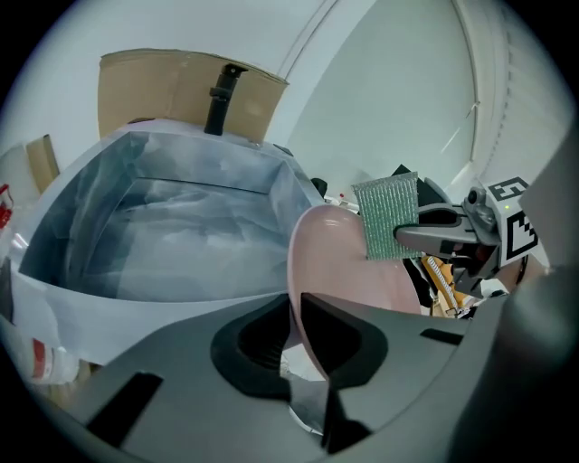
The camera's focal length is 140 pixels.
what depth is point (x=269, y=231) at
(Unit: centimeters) 33.2 centimetres.
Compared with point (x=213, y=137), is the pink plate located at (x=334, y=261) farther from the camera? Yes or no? No.
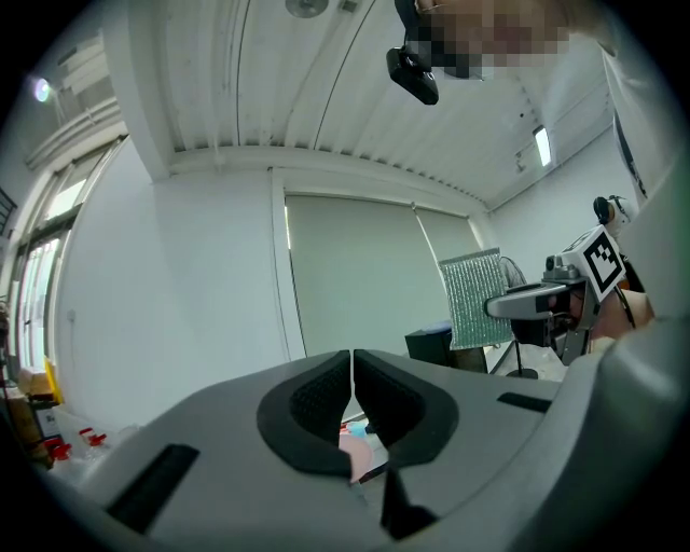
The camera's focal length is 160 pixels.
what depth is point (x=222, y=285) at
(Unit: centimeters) 90.2 centimetres.
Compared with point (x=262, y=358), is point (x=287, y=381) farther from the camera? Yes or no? No.
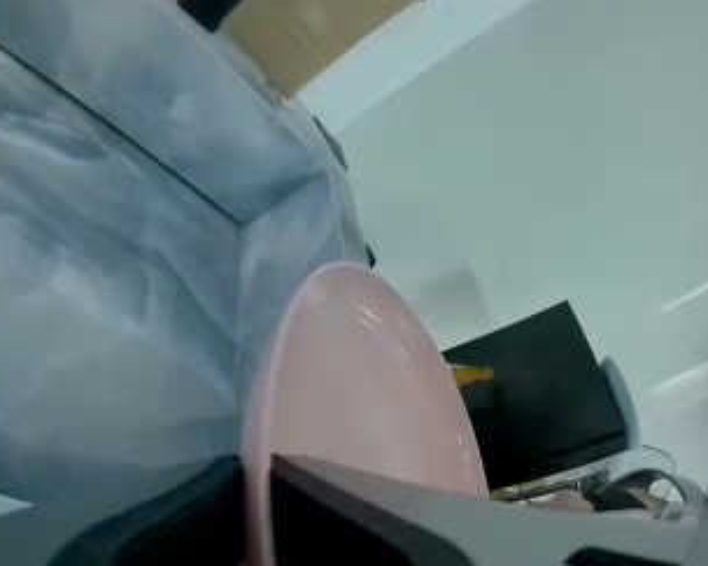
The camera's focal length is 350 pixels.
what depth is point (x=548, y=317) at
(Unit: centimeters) 95.9 centimetres.
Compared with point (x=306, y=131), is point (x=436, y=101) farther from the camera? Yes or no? Yes.
